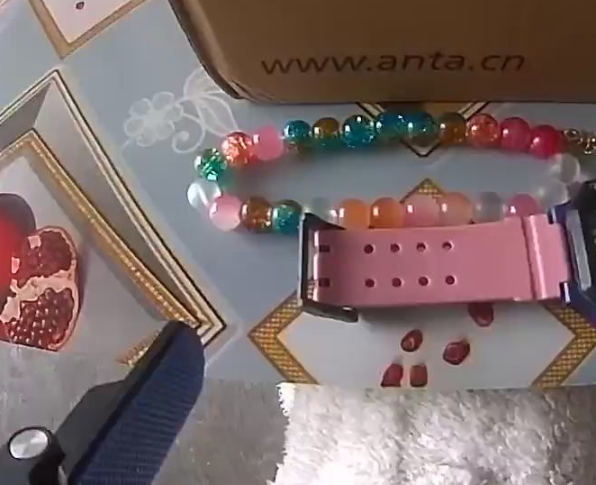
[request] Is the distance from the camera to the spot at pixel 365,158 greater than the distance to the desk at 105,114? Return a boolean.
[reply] false
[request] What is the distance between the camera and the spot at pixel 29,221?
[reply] around 188 mm
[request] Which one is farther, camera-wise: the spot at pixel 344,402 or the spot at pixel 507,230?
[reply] the spot at pixel 344,402
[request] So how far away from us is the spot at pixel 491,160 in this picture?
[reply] around 157 mm
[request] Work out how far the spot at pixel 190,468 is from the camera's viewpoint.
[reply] around 662 mm
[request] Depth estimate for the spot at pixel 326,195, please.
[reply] around 165 mm
